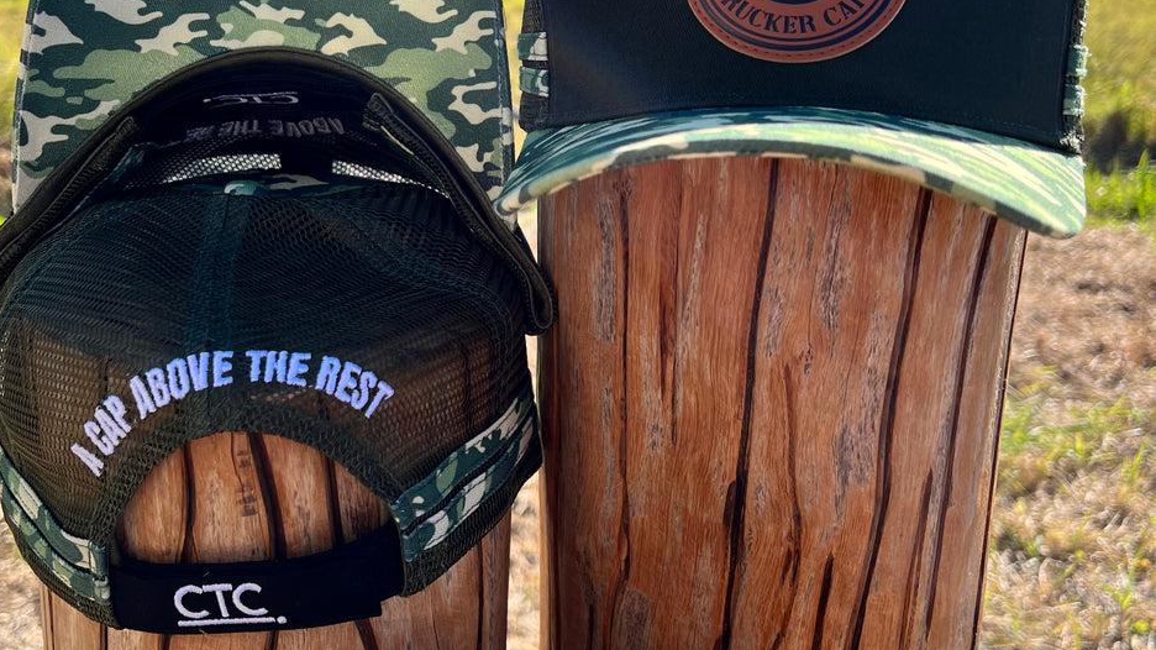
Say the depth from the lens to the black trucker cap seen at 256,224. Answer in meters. Roughly 0.577 m
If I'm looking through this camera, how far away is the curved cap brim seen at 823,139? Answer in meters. Roughly 0.512 m
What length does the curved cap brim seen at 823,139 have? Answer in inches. Roughly 6.6 in
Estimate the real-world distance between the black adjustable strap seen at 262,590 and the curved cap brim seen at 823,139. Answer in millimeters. Roughly 222 mm
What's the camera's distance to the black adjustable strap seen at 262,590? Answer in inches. Roughly 20.8 in
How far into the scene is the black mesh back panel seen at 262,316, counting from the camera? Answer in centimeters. Roughly 53.1 cm
